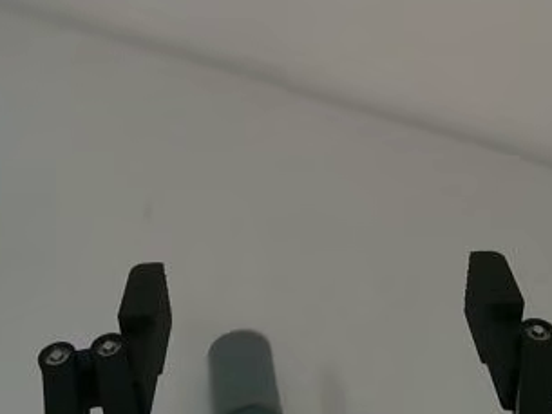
Depth reading at the cuff located at (x=239, y=378), in cm? Just the number.
=> 28.5
camera to the point at (x=13, y=284) distance pls
Answer in cm. Just the number.
=> 34.3
Judge whether the point at (x=9, y=295) lies more than 14cm away from the camera. (yes/no)
=> yes
I'm trying to figure out if the point at (x=335, y=376) or the point at (x=4, y=201) is closer to the camera. Which?
=> point at (x=335, y=376)
Judging from the image, how far is the cuff located at (x=239, y=378) from the point at (x=402, y=413), in cm? Just the number.
=> 7.3
What distance separates the point at (x=402, y=413) from the camera, in cm? Just the number.
=> 30.6
In this image, is the point at (x=53, y=366) over 5.9cm away from the camera? (yes/no)
=> yes
